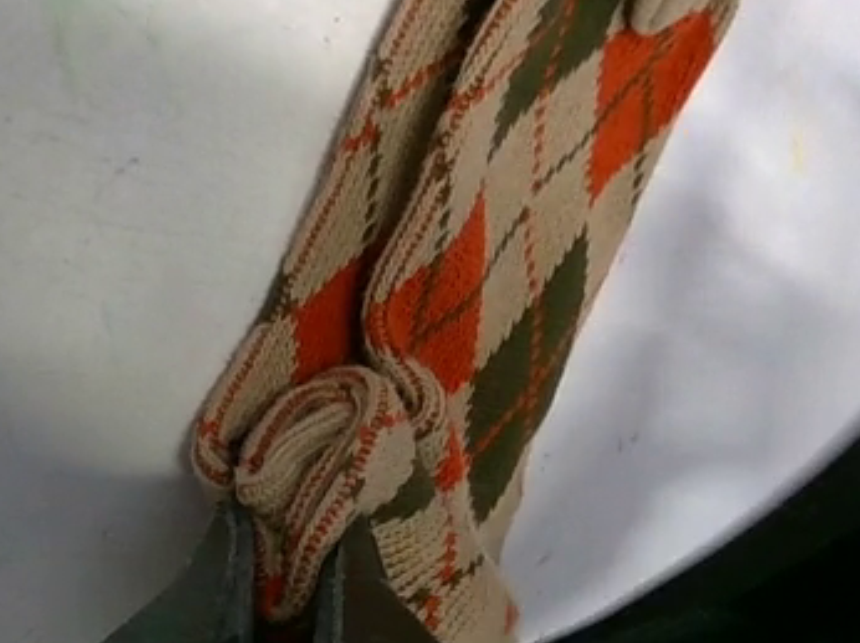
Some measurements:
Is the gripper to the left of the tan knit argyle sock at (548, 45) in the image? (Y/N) Y.
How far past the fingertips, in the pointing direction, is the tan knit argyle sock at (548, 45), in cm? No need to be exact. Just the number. 8
